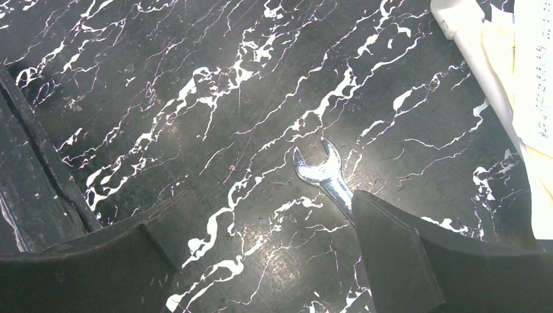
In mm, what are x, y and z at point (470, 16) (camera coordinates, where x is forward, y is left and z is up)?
(255, -176, 130)

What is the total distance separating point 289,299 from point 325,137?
0.163 metres

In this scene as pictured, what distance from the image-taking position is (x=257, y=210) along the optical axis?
0.961 feet

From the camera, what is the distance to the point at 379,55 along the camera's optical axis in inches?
11.73

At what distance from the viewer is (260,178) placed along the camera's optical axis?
299 mm

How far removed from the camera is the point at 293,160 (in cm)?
29.5

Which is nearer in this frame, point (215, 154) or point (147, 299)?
point (147, 299)

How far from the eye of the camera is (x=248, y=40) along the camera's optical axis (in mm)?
333

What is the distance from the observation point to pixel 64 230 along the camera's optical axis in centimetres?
33.9

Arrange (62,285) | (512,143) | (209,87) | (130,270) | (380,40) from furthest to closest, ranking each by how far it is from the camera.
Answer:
1. (209,87)
2. (380,40)
3. (512,143)
4. (130,270)
5. (62,285)

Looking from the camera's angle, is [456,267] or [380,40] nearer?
[456,267]

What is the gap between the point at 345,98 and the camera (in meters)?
0.296

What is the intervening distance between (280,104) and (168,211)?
21.3cm

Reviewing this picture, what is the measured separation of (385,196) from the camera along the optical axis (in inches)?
10.64

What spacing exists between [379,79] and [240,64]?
0.513 feet

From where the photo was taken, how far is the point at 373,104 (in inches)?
11.39

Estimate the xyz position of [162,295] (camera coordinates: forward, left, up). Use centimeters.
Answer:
(11.1, 4.5, -5.4)

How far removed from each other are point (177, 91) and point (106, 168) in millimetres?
127

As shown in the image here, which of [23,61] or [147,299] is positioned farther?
[23,61]

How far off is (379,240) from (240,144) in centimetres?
22.2

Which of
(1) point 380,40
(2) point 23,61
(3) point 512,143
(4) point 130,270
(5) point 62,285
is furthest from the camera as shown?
(2) point 23,61

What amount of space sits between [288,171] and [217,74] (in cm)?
14.5

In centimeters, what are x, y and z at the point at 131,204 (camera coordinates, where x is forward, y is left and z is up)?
(32.4, 16.8, -5.2)
